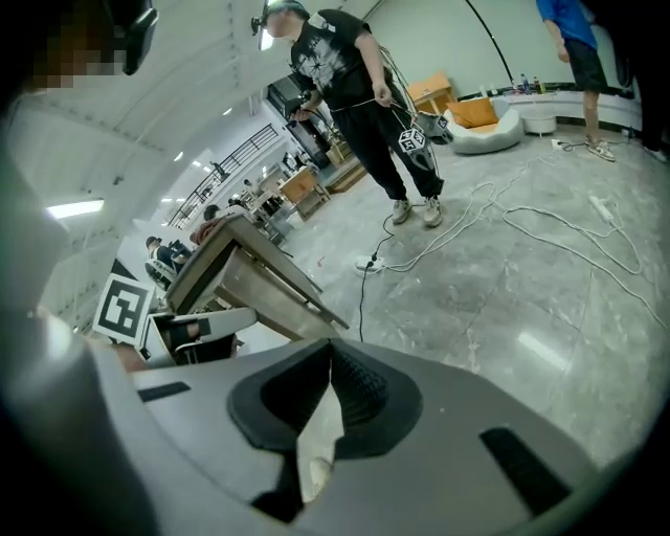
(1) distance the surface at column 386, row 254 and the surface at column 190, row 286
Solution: Measured point to point, the surface at column 386, row 254 and the surface at column 190, row 286 are 1021 mm apart.
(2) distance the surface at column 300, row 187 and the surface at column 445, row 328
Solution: Measured point to point, the surface at column 300, row 187 and the surface at column 445, row 328 are 2704 mm apart.
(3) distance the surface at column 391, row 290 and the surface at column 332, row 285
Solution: Measured point to point, the surface at column 391, row 290 and the surface at column 332, row 285 are 453 mm apart.
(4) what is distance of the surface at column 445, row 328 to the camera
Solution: Seen from the camera, the surface at column 445, row 328 lies at a depth of 526 mm.
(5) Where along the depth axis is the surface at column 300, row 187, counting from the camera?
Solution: The photo places the surface at column 300, row 187 at a depth of 2519 mm.
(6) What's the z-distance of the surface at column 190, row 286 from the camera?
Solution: The surface at column 190, row 286 appears at a camera distance of 423 mm.
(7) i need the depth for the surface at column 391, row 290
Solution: The surface at column 391, row 290 lies at roughly 811 mm from the camera.
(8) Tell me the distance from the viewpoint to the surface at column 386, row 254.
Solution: The surface at column 386, row 254 is at a depth of 1001 mm.
